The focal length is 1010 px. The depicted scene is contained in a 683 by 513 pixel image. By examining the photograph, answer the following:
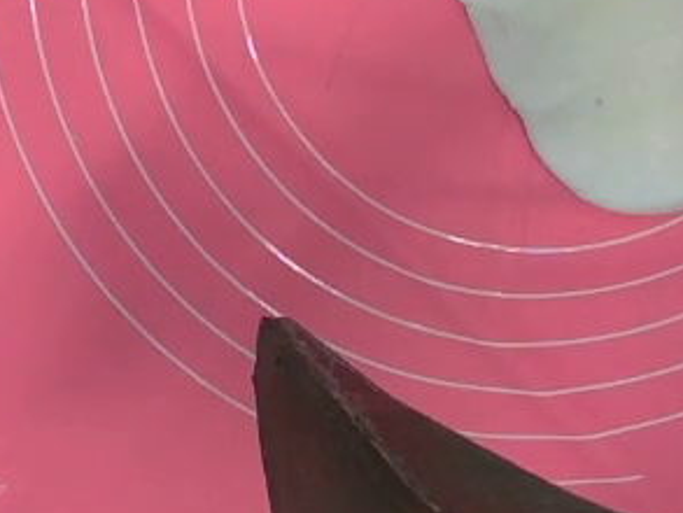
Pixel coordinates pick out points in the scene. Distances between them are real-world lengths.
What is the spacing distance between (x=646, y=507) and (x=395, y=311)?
8.2 cm

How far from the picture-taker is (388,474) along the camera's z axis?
0.294 feet

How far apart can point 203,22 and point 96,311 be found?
0.243 feet

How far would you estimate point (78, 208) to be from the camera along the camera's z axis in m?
0.24

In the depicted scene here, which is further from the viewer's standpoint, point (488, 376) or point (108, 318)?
point (488, 376)

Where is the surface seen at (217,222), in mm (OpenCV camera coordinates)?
(-30, -8, 243)

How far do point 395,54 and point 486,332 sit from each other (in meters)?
0.07

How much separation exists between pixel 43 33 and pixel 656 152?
146 mm

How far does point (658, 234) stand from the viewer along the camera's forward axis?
0.26m

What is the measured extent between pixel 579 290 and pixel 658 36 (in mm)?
62

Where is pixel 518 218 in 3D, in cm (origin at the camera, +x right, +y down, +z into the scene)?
(4.0, -0.9, 25.7)

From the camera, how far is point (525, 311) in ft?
0.86

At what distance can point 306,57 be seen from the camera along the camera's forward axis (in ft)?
0.78

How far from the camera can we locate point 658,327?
0.27 metres

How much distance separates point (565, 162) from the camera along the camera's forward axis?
0.26m

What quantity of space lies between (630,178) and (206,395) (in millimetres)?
113

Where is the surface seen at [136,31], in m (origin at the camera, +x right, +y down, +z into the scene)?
(-0.048, -0.053, 0.230)

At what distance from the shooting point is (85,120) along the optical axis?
0.23 m

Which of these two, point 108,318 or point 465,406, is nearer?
point 108,318

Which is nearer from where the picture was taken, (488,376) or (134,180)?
(134,180)

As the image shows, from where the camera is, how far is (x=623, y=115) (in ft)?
0.83
